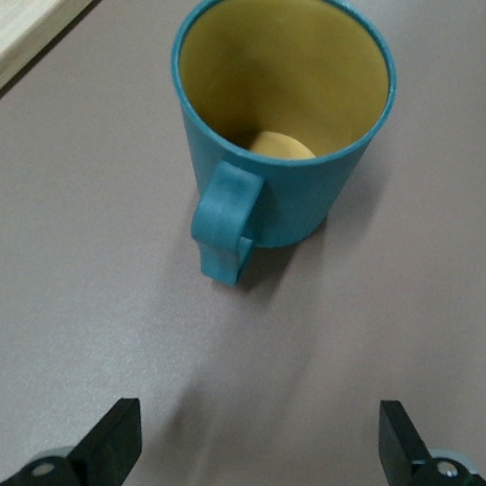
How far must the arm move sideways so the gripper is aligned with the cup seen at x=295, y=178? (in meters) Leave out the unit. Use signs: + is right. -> 0.013
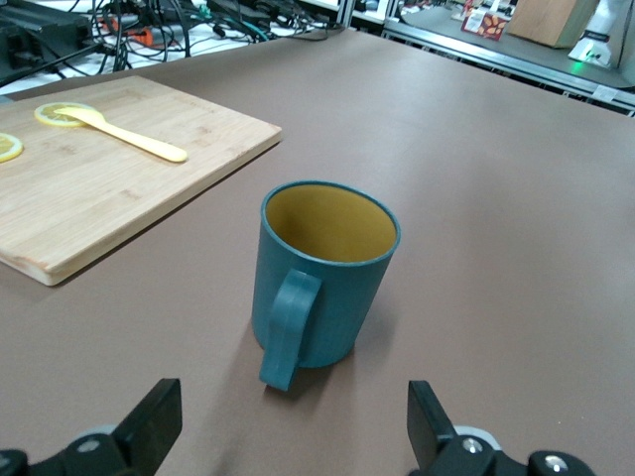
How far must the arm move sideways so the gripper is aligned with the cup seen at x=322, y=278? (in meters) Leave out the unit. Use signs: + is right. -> 0.011
